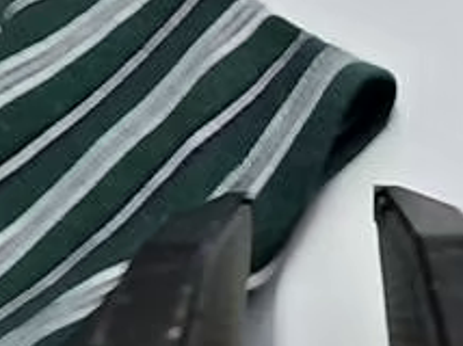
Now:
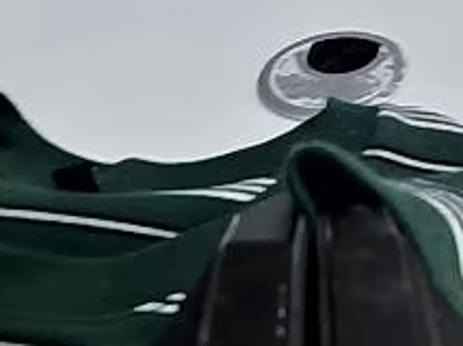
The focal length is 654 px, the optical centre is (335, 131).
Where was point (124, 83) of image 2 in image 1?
out of view
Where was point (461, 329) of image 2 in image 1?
on the gripper
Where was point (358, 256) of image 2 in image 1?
on the gripper
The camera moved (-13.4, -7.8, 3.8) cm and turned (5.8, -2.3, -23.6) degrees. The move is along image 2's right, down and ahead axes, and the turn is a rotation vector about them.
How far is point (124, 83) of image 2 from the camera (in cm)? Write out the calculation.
In image 1: out of view, so can't triangulate
Depth by eye ≈ 28.9 cm
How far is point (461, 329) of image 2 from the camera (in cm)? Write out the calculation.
In image 1: it moves with the camera, so can't triangulate
Depth by eye ≈ 6.5 cm
